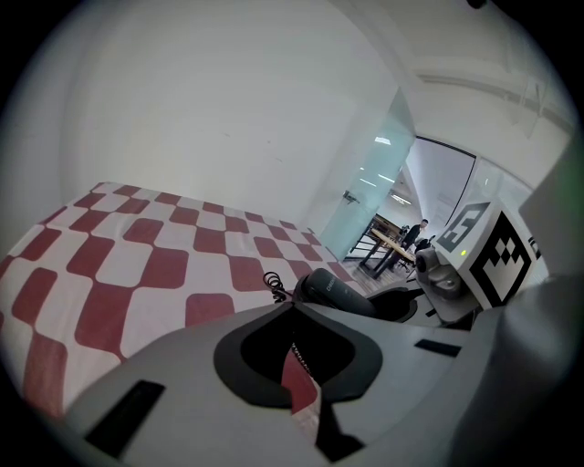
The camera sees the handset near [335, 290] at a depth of 12.6 cm.
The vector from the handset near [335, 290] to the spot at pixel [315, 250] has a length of 33.3 cm.
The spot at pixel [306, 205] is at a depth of 127.6 cm.
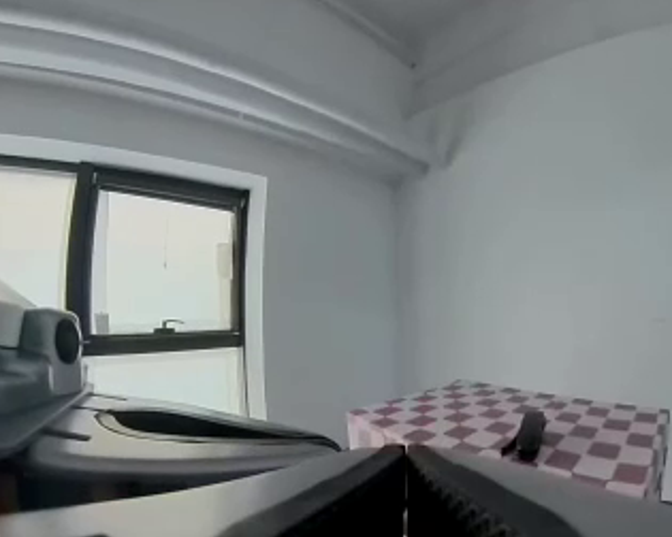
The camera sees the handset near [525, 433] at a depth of 58.1 cm.
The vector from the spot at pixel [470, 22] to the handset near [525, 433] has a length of 275.1 cm.
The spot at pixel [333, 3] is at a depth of 196.4 cm.
